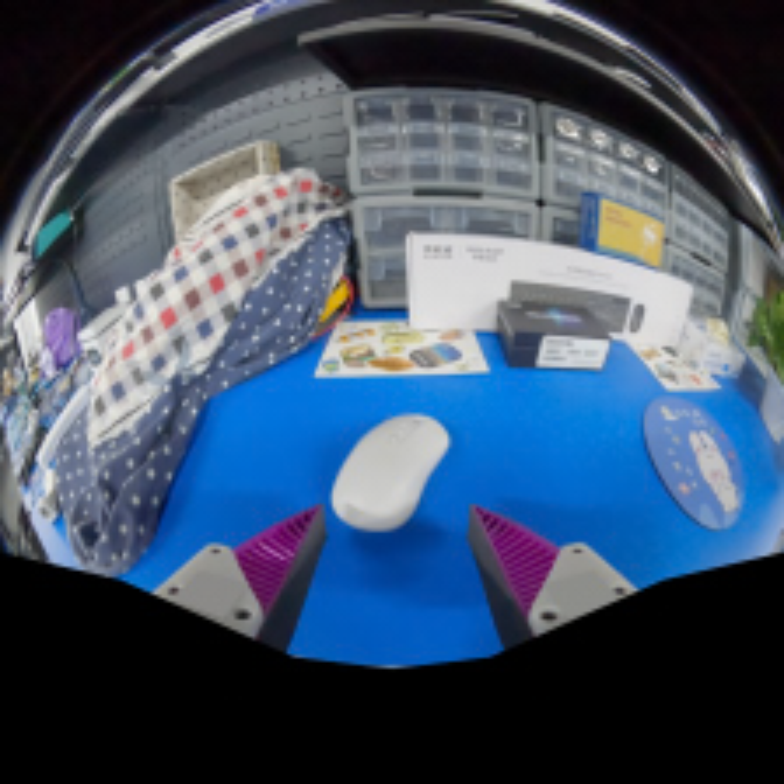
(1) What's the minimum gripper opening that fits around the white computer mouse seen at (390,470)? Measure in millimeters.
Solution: 62 mm.
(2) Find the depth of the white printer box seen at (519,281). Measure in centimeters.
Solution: 37.5 cm.
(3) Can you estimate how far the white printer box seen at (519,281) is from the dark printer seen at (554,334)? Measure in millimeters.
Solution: 100 mm.
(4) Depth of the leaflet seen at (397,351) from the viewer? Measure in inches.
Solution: 15.7 in.
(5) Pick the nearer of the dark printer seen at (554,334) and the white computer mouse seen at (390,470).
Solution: The white computer mouse.
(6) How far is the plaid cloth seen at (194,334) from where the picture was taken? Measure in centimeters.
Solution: 29.6 cm.
